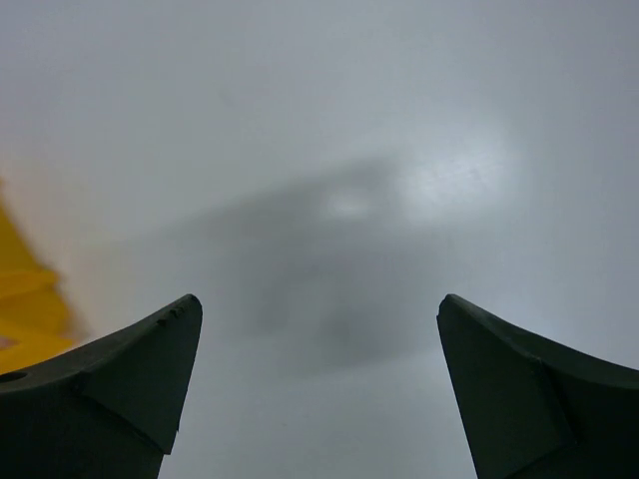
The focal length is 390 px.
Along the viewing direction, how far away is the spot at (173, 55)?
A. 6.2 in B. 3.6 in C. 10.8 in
C
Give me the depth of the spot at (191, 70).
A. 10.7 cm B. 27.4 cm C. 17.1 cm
B
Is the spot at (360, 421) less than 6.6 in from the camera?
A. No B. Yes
A
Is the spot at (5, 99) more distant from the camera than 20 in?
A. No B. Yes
A
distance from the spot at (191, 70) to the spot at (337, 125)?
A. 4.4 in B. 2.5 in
A
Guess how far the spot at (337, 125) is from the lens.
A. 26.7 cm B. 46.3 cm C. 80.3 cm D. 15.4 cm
A
